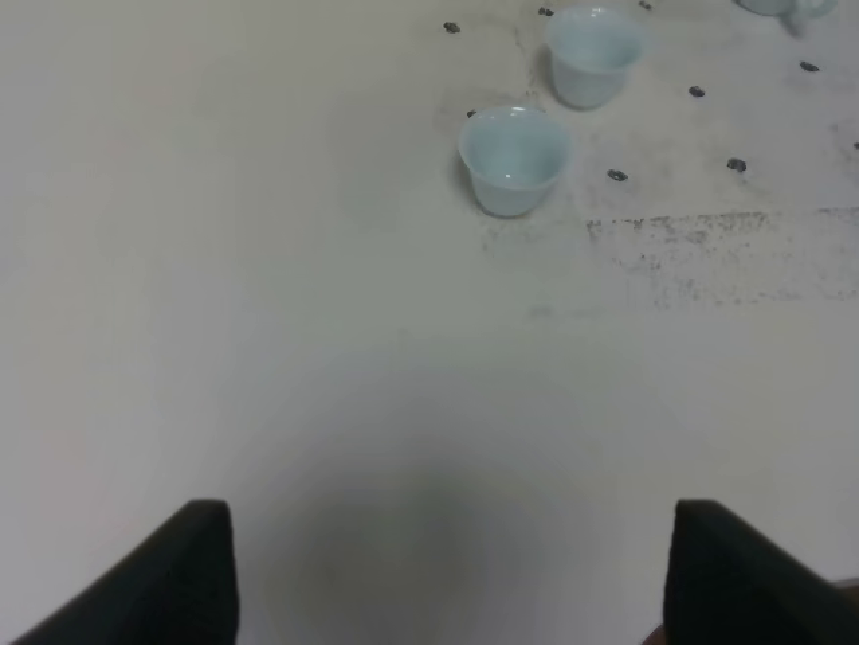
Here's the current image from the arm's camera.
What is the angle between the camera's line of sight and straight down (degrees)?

33 deg

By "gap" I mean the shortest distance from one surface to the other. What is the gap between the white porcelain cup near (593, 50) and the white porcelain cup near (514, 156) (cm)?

5.0 cm

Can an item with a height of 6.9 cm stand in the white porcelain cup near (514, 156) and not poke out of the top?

no

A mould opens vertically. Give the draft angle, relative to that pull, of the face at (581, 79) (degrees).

12 deg

